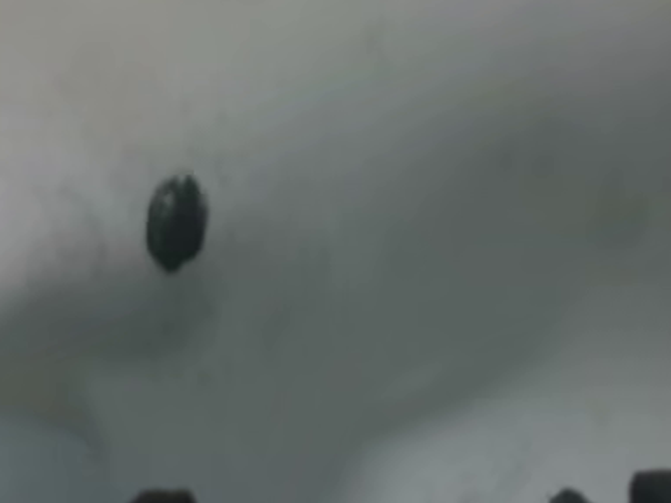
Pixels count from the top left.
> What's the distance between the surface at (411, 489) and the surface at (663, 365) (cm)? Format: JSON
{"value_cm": 4.8}
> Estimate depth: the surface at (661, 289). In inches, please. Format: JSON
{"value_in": 7.1}
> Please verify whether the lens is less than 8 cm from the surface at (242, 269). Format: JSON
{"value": false}
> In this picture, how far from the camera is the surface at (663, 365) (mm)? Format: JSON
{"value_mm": 182}
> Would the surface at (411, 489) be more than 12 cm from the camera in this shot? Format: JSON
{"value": true}
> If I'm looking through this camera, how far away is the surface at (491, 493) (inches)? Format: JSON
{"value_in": 7.3}
